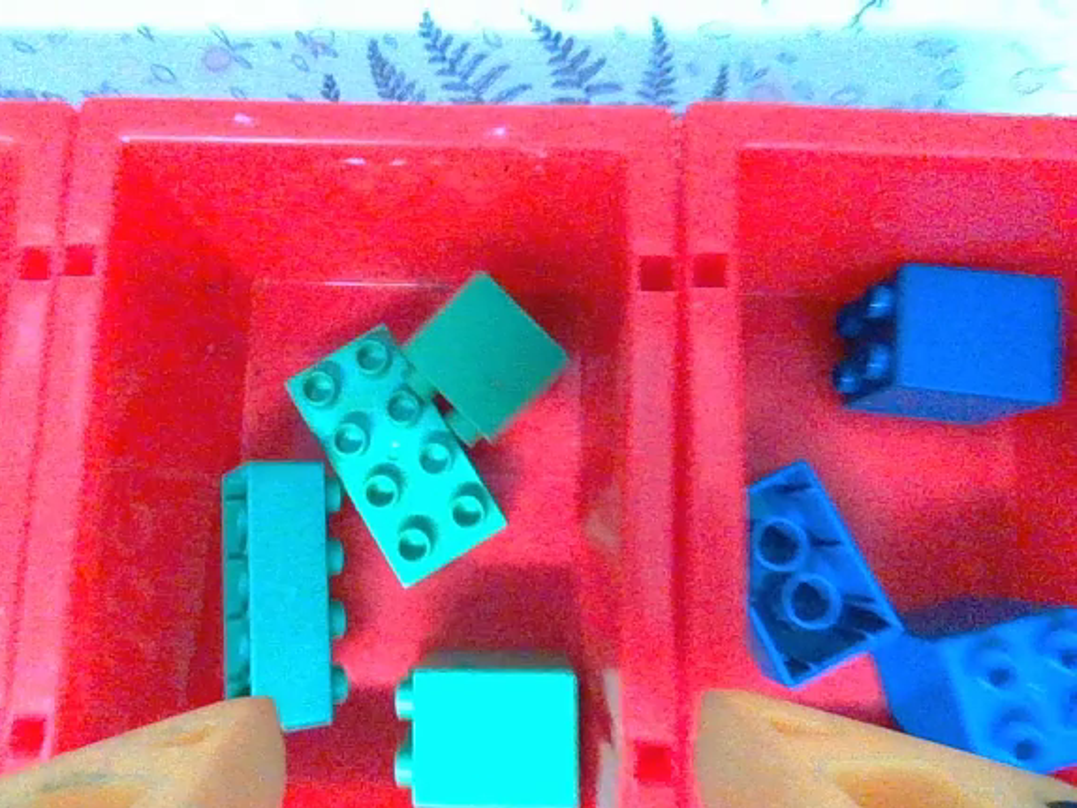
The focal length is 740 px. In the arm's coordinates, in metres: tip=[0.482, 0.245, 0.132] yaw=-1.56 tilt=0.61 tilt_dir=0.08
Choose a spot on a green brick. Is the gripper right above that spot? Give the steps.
Green brick: pixel (495, 733)
Going straight down, the gripper lands at: (503, 656)
Gap right in the image ≈ -0.002 m
Gap up in the image ≈ -0.017 m
Image right, in the arm's axes = (cos(yaw), sin(yaw)) = (cos(-1.56), sin(-1.56)) = (0.011, -1.000)
Image up, in the arm's axes = (-sin(yaw), cos(yaw)) = (1.000, 0.011)
Move = gap right × image right + gap up × image up = -0.002 × (0.011, -1.000) + (-0.017) × (1.000, 0.011) = (-0.017, 0.002) m
Goal = tip + move = (0.482, 0.245) + (-0.017, 0.002) = (0.465, 0.247) m
Length of the move = √((-0.017)² + 0.002²) = 0.017 m
Lined up (within 0.02 m)? 0.017 < 0.02, so yes
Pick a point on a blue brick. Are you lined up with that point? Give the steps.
Blue brick: pixel (953, 346)
Going straight down, the gripper lands at: (503, 656)
Gap right in the image ≈ 0.113 m
Gap up in the image ≈ 0.072 m
Image right, in the arm's axes = (cos(yaw), sin(yaw)) = (cos(-1.56), sin(-1.56)) = (0.011, -1.000)
Image up, in the arm's axes = (-sin(yaw), cos(yaw)) = (1.000, 0.011)
Move = gap right × image right + gap up × image up = 0.113 × (0.011, -1.000) + 0.072 × (1.000, 0.011) = (0.073, -0.112) m
Goal = tip + move = (0.482, 0.245) + (0.073, -0.112) = (0.555, 0.133) m
Length of the move = √(0.073² + (-0.112)²) = 0.134 m
Lined up (within 0.02 m)? 0.134 ≥ 0.02, so no
